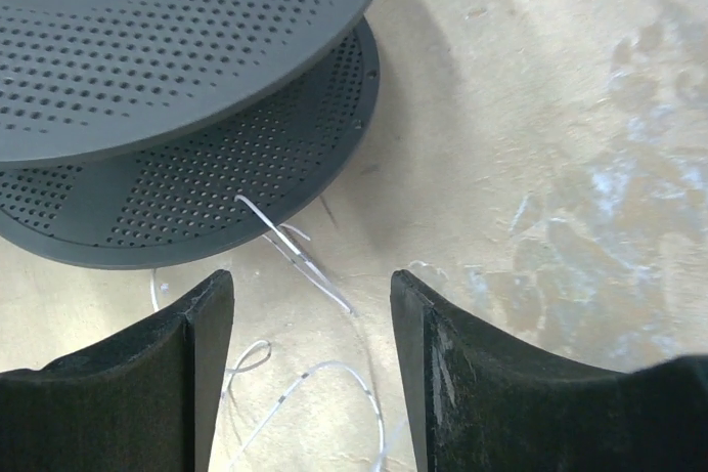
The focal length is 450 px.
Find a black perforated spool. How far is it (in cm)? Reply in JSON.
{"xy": [140, 210], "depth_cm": 17.0}
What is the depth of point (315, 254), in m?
0.235
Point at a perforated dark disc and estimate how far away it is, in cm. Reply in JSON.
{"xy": [41, 73], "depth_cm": 11.4}
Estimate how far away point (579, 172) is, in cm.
20.0
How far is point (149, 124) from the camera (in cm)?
10.5
